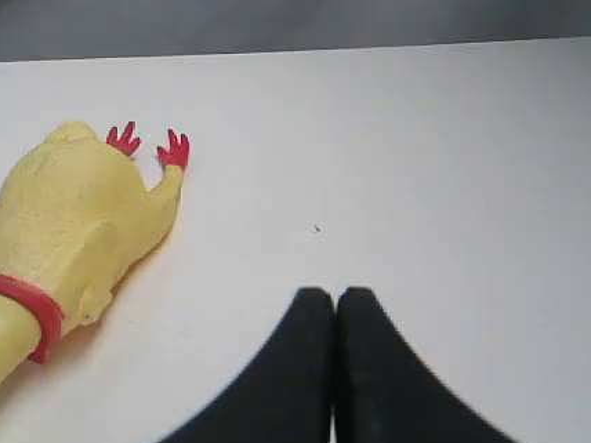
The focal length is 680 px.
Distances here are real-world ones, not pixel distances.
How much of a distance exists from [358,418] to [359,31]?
0.88 meters

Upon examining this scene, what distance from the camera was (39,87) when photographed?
632 millimetres

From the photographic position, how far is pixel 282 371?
8.7 cm

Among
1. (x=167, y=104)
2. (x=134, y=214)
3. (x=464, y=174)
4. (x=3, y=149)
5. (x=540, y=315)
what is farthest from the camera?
(x=167, y=104)

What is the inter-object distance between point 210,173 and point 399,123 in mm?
159

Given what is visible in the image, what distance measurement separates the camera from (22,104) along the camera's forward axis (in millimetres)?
605

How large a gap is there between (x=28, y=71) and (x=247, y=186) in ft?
1.01

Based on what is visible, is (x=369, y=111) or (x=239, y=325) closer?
(x=239, y=325)

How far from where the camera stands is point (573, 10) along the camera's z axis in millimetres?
869

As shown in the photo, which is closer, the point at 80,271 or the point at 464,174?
the point at 80,271

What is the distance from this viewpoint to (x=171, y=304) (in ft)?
1.28

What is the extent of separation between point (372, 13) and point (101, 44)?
14.49 inches

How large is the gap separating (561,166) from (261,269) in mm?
234

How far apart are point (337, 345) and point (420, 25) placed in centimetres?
86.1

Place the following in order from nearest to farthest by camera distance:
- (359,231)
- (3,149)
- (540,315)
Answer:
(540,315) → (359,231) → (3,149)

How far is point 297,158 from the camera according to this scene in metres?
0.51

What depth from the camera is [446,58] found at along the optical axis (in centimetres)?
64.4

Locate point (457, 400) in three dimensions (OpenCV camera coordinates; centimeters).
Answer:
(1.9, 2.1, 8.1)

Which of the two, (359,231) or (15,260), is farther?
(359,231)

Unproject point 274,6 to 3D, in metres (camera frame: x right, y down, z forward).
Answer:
(-0.028, -0.286, 0.891)

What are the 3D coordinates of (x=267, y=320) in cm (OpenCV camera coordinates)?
(-1.5, 5.4, 37.6)

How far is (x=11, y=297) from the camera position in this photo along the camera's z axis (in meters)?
0.32

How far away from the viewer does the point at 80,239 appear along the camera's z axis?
35.3 centimetres
